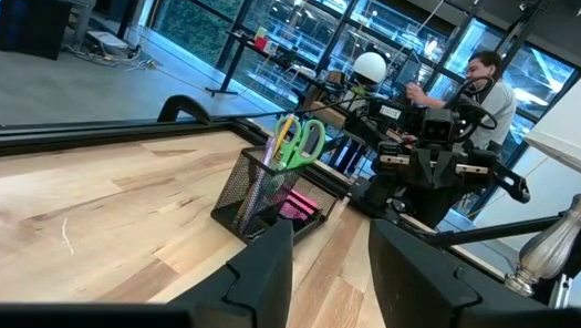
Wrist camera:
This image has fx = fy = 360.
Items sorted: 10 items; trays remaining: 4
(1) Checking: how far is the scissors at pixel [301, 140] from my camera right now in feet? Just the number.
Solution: 1.6
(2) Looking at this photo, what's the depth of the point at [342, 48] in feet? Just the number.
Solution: 12.2
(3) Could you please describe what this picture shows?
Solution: A robot gripper is above a wooden tabletop with a black mesh holder of stationery, with robot equipment and a person in the background by large windows.
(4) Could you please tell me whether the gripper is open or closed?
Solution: The gripper is open.
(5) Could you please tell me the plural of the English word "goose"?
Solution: Geese
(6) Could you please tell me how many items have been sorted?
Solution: 10 items
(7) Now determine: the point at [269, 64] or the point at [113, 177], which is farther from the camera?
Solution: point at [269, 64]
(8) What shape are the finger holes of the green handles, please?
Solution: Rounded loops
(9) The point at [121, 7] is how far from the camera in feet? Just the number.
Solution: 14.1
